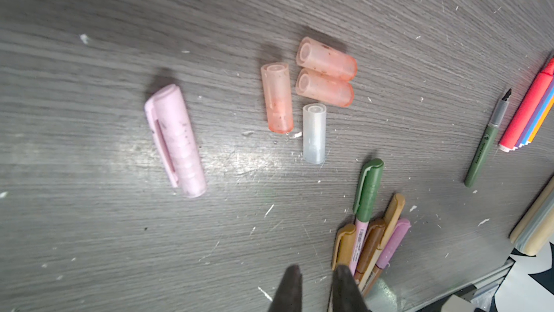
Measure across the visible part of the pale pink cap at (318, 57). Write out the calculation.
Physical size ≈ 3.8 cm
Endpoints: (298, 49), (356, 72)
Size in pixels = √((356 − 298)² + (72 − 49)²) = 62 px
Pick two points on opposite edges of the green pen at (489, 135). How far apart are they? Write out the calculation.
Physical size ≈ 11.8 cm
Endpoints: (469, 186), (507, 91)
Size in pixels = √((507 − 469)² + (186 − 91)²) = 102 px
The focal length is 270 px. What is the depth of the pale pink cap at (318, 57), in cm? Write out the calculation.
Distance from the camera = focal length × physical size / size in pixels = 270 × 3.8 / 62 = 16.5 cm
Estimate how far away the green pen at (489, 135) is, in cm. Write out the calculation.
Distance from the camera = focal length × physical size / size in pixels = 270 × 11.8 / 102 = 31.2 cm
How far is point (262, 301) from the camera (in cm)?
23.6
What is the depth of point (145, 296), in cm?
17.3
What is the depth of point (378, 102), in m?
0.210
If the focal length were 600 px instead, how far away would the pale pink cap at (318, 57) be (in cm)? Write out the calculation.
Distance from the camera = focal length × physical size / size in pixels = 600 × 3.8 / 62 = 36.8 cm
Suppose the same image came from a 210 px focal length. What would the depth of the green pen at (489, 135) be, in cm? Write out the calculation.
Distance from the camera = focal length × physical size / size in pixels = 210 × 11.8 / 102 = 24.3 cm
